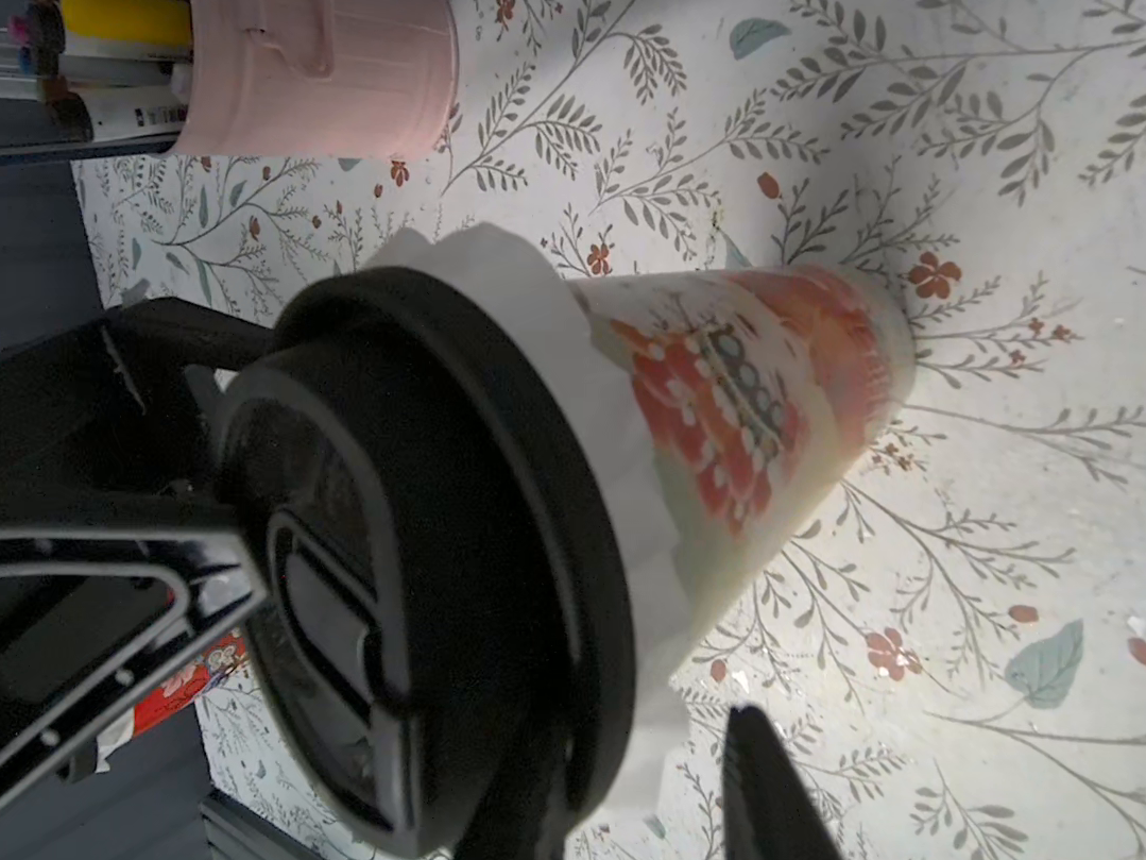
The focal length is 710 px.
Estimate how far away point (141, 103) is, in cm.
26.5
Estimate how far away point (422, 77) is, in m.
0.333
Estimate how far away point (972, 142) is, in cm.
21.7
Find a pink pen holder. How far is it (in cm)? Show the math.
Pixel: (322, 24)
Edge pixels: (191, 21), (454, 26)
Size in the image = √((454 - 191)² + (26 - 21)²) = 263 px
True size ≈ 11.4 cm
Depth = focal length · true size / size in the image = 710 · 11.4 / 263 = 30.8 cm
